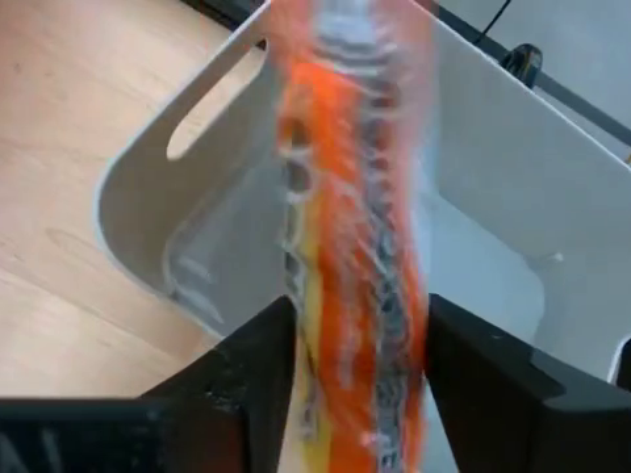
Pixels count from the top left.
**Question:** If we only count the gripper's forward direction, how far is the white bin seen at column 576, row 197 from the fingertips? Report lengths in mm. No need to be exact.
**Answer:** 74 mm

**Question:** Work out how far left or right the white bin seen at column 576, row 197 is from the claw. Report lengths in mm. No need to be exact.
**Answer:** 98 mm to the right

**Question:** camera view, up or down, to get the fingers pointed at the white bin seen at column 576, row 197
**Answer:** Up

